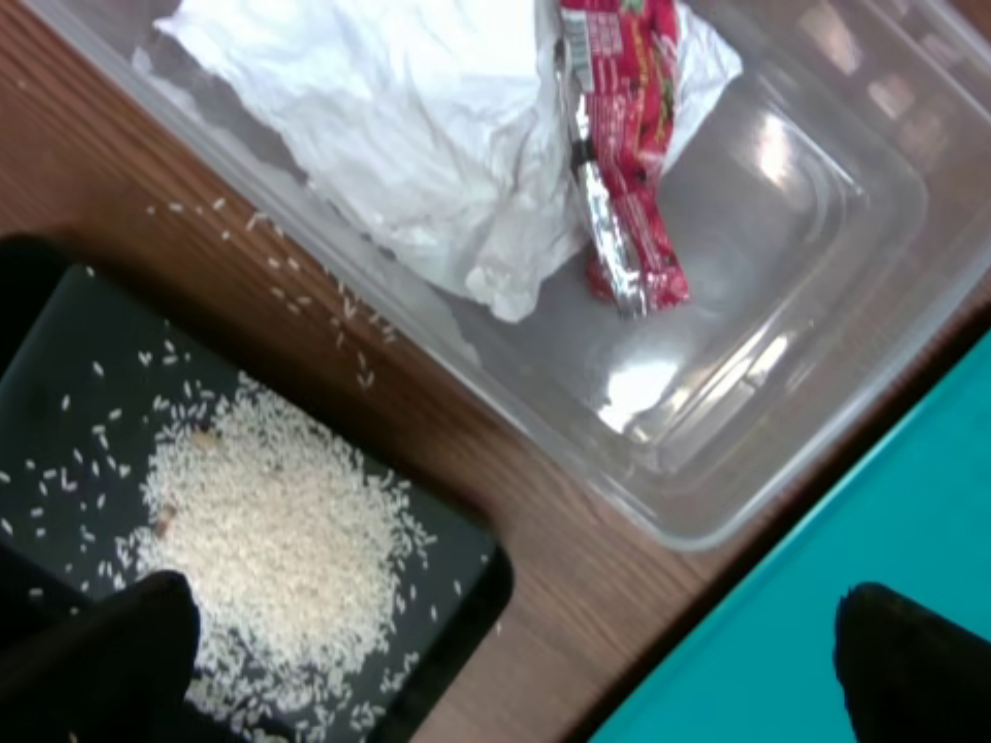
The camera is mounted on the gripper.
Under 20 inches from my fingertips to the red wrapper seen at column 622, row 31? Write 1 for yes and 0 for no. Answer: 1
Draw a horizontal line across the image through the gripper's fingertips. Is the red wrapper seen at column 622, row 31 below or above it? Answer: above
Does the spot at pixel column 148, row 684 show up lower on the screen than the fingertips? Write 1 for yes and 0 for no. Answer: 1
